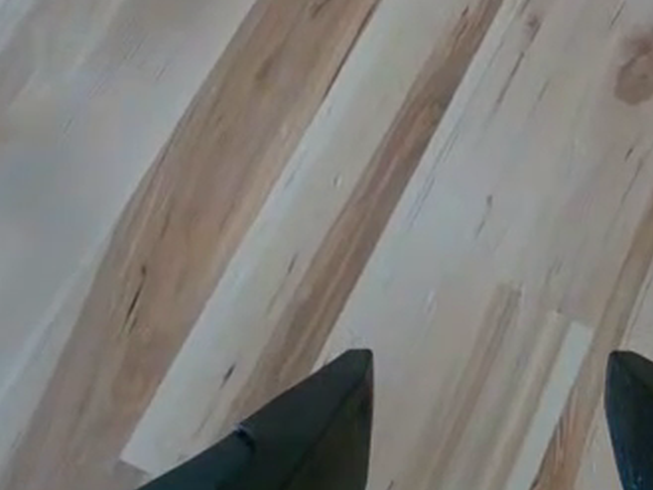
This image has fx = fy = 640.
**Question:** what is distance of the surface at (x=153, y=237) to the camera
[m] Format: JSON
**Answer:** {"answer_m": 0.251}

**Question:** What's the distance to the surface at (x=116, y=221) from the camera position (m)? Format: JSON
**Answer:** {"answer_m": 0.254}

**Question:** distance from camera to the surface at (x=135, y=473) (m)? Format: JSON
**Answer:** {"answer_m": 0.235}

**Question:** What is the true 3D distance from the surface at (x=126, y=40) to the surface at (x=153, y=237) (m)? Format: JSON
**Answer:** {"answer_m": 0.081}

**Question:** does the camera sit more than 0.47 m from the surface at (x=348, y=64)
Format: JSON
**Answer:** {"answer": false}

